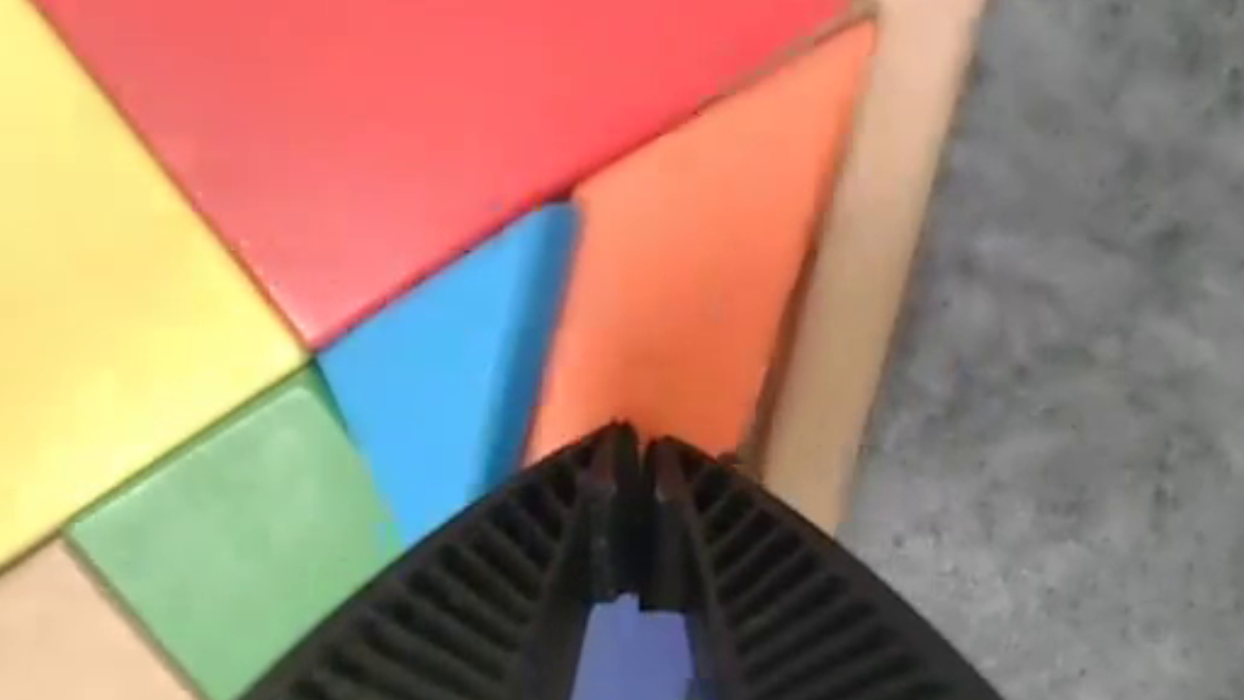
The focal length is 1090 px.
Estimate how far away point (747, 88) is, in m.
0.11
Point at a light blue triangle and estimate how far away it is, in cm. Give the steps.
Pixel: (443, 387)
Opposite edges: (425, 283), (524, 435)
Apparent size = √((524 - 425)² + (435 - 283)²) = 181 px
True size ≈ 2.0 cm
Distance from the camera = focal length × true size / apparent size = 1090 × 2.0 / 181 = 12.0 cm
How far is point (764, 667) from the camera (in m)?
0.09
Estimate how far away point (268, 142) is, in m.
0.12
